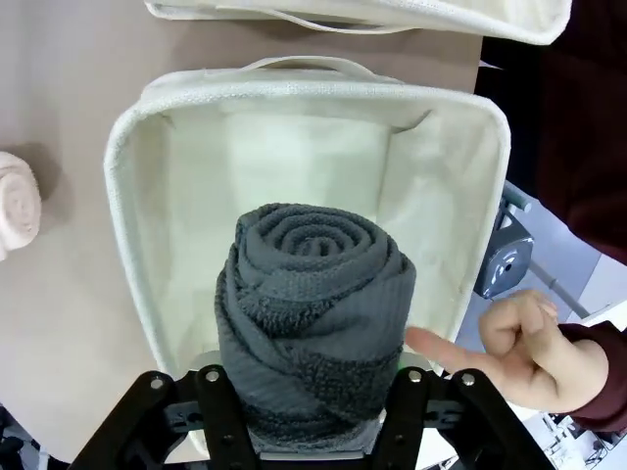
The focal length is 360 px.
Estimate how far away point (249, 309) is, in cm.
9.4
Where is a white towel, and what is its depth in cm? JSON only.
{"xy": [21, 201], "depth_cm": 18.7}
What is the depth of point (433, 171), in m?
0.269
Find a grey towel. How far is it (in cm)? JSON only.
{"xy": [314, 291], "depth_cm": 9.1}
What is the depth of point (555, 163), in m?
0.362
